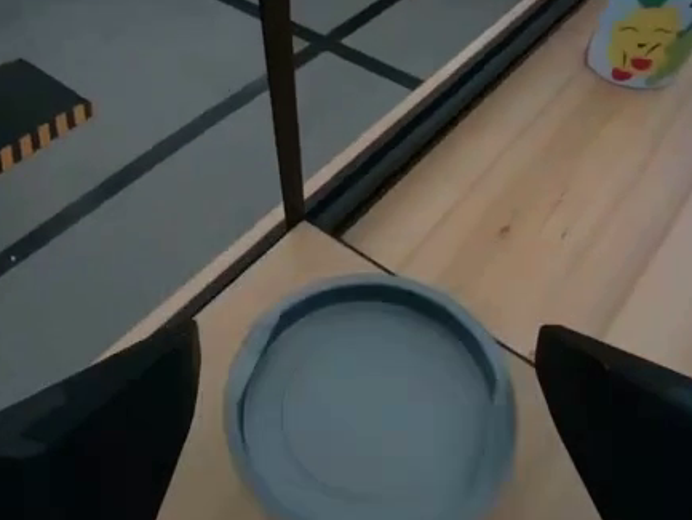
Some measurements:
**Where along the depth axis is the can seen at column 643, row 32, counting from the camera (m)?**
About 0.327 m.

**Where along the depth axis is the spot at column 323, row 135, counting from the camera (m)?**
About 1.533 m.

**Where along the depth axis is the spot at column 665, row 488, counting from the camera (m)?**
About 0.074 m.

**Where along the depth axis is the spot at column 352, row 396, counting from the camera (m)?**
About 0.142 m.

**Where along the depth axis is the spot at column 622, row 420, counting from the camera (m)?**
About 0.082 m.

**Where along the depth axis is the spot at column 152, row 71, counting from the camera (m)?**
About 1.753 m.

**Checking: how far is the spot at column 622, row 420 from the can seen at column 643, row 32 (m)?**
Roughly 0.330 m in a straight line.

